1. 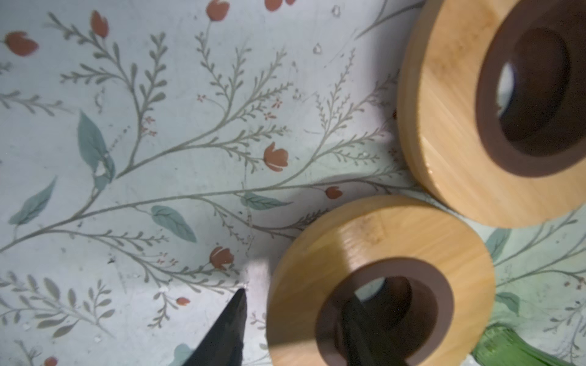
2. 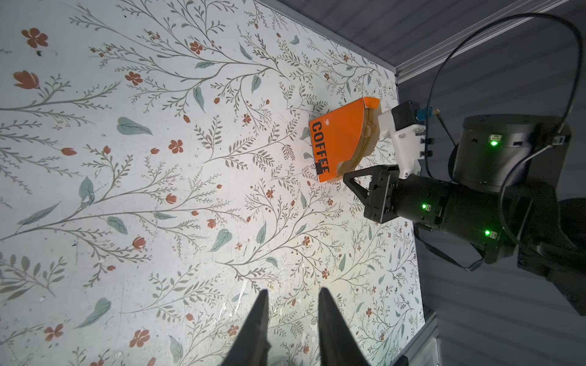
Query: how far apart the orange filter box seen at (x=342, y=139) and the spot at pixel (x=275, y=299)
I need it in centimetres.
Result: Approximately 26.2 centimeters
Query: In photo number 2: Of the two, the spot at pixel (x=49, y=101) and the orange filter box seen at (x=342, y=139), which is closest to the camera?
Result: The spot at pixel (x=49, y=101)
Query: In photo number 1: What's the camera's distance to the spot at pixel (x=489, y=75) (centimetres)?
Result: Approximately 6.5 centimeters
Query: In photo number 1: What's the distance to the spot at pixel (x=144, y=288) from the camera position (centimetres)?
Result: Approximately 10.1 centimeters
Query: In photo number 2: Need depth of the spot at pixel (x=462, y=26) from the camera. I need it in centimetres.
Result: Approximately 52.6 centimeters
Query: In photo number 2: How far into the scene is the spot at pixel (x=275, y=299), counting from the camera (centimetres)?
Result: Approximately 31.9 centimeters
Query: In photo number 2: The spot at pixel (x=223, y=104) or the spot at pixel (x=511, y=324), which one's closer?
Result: The spot at pixel (x=223, y=104)
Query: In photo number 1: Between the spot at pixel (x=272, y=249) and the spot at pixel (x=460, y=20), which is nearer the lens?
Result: The spot at pixel (x=460, y=20)
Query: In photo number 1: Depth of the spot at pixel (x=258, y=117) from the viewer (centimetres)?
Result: Approximately 8.7 centimeters
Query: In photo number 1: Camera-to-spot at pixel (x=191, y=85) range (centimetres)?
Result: Approximately 8.1 centimeters
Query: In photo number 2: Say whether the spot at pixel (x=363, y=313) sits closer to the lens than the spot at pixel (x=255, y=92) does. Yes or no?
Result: No
